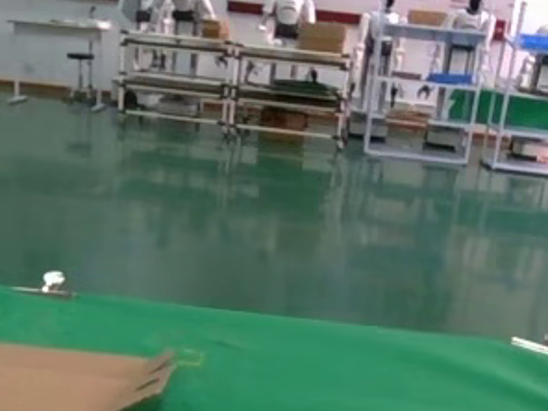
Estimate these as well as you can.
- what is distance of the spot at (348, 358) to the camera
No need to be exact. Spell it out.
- seventy-nine centimetres
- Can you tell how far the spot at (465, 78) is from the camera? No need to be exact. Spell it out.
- six hundred six centimetres
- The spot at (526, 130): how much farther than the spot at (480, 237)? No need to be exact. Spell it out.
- one hundred fifty centimetres
